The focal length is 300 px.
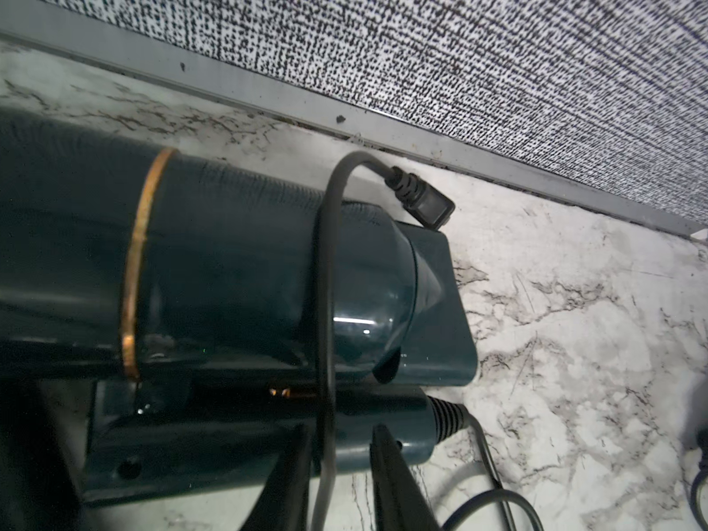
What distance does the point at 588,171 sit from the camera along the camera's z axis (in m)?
0.27

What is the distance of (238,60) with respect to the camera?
0.16 m

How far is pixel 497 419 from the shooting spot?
0.18m

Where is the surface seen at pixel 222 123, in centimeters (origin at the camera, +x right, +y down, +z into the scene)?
(-6.5, -6.5, 14.2)

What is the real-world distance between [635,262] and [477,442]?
22.4 cm

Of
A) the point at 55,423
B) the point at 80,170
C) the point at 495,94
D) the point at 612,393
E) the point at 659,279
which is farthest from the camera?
the point at 659,279

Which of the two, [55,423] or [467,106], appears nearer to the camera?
[55,423]

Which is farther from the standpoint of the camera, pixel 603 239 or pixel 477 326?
pixel 603 239

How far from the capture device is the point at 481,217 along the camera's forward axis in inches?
7.88

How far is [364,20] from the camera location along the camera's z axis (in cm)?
15.4

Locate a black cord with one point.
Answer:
(325, 284)

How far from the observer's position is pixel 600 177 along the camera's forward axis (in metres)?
0.28

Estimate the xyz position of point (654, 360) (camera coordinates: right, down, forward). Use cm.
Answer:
(24.6, 7.3, 25.9)

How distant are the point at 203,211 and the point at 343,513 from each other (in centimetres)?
13.4

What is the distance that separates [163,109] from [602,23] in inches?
8.90

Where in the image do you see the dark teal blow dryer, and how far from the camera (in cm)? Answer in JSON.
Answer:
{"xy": [246, 257], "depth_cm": 7.6}

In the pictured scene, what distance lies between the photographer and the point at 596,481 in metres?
0.20

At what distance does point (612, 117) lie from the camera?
0.734 feet

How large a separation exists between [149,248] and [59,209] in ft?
0.06
